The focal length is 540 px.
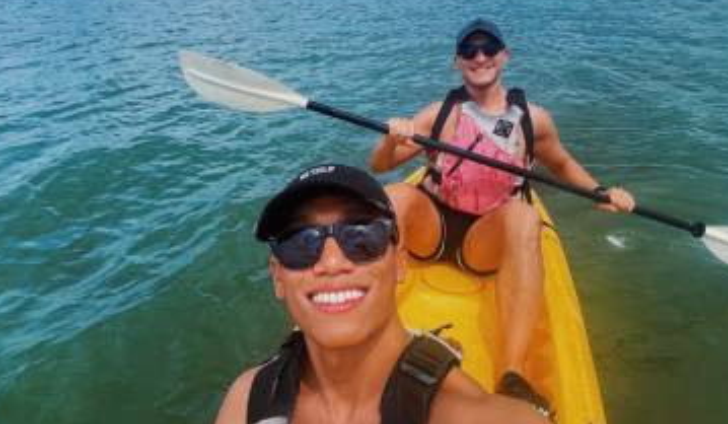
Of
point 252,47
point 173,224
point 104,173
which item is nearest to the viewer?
point 173,224

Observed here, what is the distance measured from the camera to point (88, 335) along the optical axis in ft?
16.6

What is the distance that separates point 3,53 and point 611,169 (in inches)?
790

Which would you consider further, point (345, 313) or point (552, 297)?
point (552, 297)

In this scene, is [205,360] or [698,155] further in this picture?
[698,155]

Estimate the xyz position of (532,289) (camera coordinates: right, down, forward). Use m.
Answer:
(1.05, 0.47, 3.58)

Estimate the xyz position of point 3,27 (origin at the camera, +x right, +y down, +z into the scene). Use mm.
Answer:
(-19143, -9767, 26804)

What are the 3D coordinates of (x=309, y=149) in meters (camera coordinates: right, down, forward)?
(-0.99, -1.13, 9.56)

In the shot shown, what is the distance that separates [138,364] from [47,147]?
6220mm

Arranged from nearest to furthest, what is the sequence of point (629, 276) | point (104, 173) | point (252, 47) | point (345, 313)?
point (345, 313), point (629, 276), point (104, 173), point (252, 47)

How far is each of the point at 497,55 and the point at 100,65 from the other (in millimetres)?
15273

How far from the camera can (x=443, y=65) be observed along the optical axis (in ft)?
53.6

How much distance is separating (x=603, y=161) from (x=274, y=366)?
8054mm

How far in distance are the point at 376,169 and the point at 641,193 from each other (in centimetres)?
485

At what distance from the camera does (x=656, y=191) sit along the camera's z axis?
25.7ft

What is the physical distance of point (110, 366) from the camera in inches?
189

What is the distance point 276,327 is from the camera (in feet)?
17.2

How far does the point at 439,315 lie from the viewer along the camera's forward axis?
4211 millimetres

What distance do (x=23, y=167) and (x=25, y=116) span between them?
3469 millimetres

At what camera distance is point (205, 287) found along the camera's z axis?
5815 millimetres

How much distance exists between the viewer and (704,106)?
38.1ft

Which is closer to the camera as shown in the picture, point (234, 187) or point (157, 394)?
point (157, 394)

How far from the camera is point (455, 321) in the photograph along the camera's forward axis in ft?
13.6
